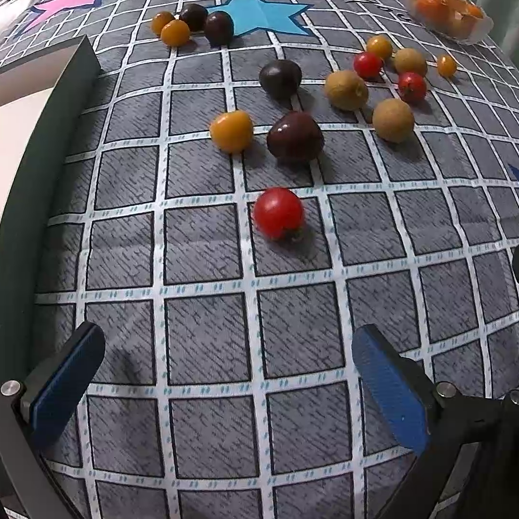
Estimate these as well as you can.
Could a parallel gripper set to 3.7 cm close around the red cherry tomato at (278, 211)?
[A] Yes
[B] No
A
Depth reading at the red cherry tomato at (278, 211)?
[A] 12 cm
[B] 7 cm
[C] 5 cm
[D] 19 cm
A
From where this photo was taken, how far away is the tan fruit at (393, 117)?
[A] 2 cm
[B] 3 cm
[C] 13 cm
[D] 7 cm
C
